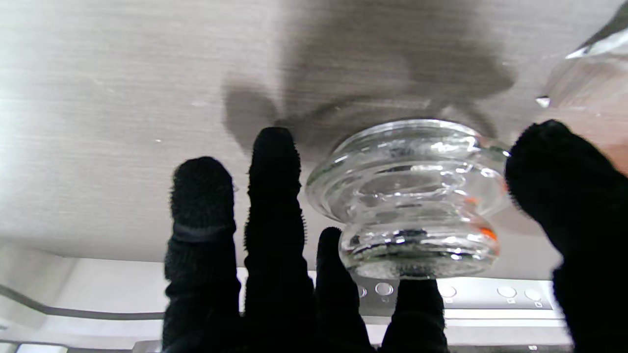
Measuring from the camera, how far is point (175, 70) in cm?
8.6

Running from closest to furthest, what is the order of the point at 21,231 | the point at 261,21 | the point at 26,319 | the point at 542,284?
the point at 261,21 < the point at 21,231 < the point at 26,319 < the point at 542,284

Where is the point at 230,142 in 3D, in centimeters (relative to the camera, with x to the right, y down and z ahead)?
(-4.0, -1.4, 12.1)

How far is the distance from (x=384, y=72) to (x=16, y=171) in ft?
0.704

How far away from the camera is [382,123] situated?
0.097 metres

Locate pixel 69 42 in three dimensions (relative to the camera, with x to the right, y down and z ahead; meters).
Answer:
(-0.075, -0.039, 0.078)

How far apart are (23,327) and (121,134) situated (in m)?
0.451

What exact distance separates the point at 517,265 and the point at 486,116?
35.4 cm

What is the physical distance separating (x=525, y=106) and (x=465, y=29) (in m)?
0.043

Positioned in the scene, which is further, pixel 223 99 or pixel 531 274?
pixel 531 274

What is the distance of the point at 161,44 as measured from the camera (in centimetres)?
7.8

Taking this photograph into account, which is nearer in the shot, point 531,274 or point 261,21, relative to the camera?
point 261,21

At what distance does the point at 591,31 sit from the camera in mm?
68

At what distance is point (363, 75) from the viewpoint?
0.278 ft

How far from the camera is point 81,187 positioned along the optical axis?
17.3 centimetres

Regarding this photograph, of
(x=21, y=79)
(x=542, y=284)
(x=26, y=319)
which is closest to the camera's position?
(x=21, y=79)

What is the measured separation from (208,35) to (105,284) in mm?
491

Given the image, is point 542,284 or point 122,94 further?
point 542,284

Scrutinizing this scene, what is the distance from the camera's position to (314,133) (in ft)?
0.361

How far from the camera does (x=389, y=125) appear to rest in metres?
0.095

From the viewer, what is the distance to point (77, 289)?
0.399 m

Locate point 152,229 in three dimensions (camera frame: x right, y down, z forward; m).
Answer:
(-0.160, 0.053, 0.255)
